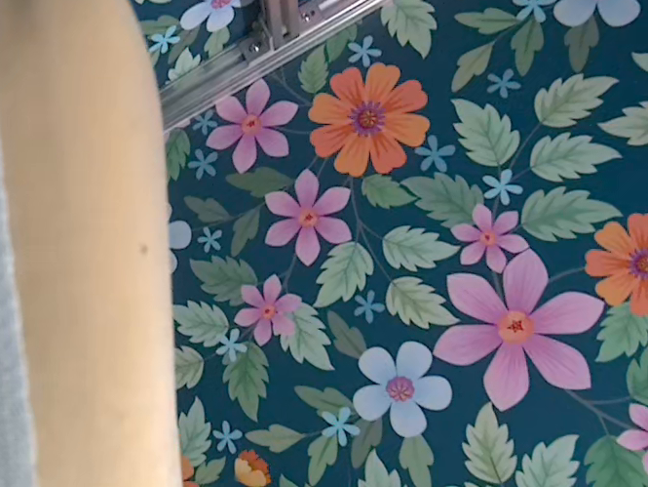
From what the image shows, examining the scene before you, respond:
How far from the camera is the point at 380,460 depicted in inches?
27.98

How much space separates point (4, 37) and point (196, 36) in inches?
27.31

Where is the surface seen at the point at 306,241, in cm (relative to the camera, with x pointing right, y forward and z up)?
(-2.7, 75.7, 0.1)

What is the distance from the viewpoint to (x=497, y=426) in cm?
71.7

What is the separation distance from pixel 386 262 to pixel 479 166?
127mm

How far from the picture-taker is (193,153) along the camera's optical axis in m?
0.780

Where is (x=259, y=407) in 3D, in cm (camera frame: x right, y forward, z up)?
(-7.3, 72.2, -16.8)

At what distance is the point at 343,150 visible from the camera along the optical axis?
0.776 meters

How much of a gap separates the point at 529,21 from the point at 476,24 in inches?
1.85

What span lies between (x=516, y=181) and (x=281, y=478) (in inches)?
14.49

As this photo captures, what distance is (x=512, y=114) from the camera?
2.555 ft

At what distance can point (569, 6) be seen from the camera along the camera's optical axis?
0.800 meters

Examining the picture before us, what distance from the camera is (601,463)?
71.0 cm

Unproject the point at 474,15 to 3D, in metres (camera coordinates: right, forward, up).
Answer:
(0.138, 0.802, 0.221)

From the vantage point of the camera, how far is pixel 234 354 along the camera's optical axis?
73.3 cm

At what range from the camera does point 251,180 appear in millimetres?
772
